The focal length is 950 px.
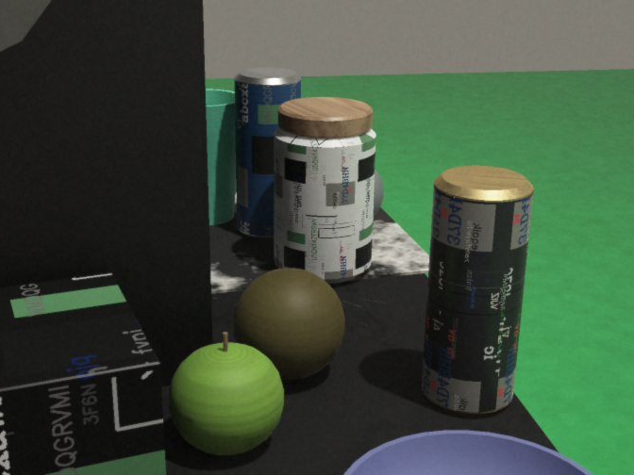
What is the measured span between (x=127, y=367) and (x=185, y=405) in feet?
0.218

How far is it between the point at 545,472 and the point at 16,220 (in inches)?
11.71

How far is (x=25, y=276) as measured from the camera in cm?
51.9

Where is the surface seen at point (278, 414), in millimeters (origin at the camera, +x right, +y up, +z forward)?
(-20, -91, 491)

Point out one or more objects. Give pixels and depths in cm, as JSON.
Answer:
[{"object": "ball", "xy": [291, 321], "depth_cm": 53.7}, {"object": "jar", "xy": [325, 187], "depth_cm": 67.1}, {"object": "can", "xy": [258, 144], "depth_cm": 75.4}]

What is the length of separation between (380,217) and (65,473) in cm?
46.8

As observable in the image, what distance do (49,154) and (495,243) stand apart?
237mm

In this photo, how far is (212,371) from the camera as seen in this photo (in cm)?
47.7

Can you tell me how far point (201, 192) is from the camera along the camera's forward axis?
1.738 feet

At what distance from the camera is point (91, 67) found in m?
0.490

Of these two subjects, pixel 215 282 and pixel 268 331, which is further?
pixel 215 282

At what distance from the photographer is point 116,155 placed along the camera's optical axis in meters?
0.510

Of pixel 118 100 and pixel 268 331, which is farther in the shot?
pixel 268 331

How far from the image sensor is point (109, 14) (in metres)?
0.484

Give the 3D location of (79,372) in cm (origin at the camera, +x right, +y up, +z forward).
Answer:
(-10.2, -5.8, 41.3)

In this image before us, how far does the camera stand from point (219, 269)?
0.728 m

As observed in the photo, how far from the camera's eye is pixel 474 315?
51.2cm
